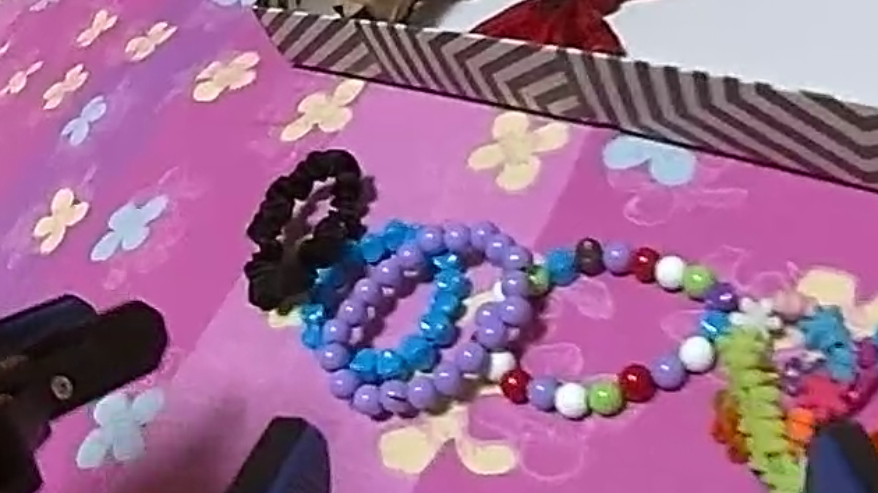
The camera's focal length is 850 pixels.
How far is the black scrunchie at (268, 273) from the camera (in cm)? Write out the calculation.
Real size ≈ 6.1 cm
Opposite edges: (248, 285), (359, 163)
Size in pixels = √((359 − 248)² + (285 − 163)²) = 165 px
Depth = focal length × real size ÷ size in pixels = 850 × 6.1 ÷ 165 = 31.4 cm
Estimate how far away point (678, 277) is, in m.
0.246
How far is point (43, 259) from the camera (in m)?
0.368
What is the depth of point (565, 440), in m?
0.229
